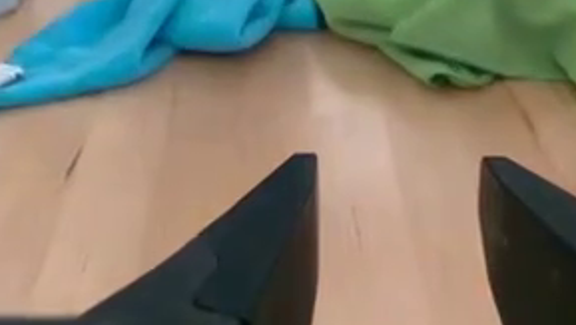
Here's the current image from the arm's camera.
Operator: Estimate the true distance between the point at [315, 14] and the point at [222, 24].
1) 5.5 centimetres
2) 8.3 centimetres
Robot: 2)
Operator: distance from the point at [266, 134] to the point at [154, 16]?
1) 24.0 centimetres
2) 44.0 centimetres
3) 13.1 centimetres
4) 7.2 centimetres
Robot: 3)
Operator: What distance is the point at [315, 14] from the camera at?
1) 32.9 centimetres
2) 75.9 centimetres
3) 115.3 centimetres
4) 50.0 centimetres
Robot: 4)
Operator: From where the camera stands, is the point at [222, 24] or the point at [212, 232] closer?
1) the point at [212, 232]
2) the point at [222, 24]
Robot: 1)
Operator: I'd like the distance from the camera to the point at [289, 264].
1) 5.2 centimetres
2) 8.4 centimetres
Robot: 2)
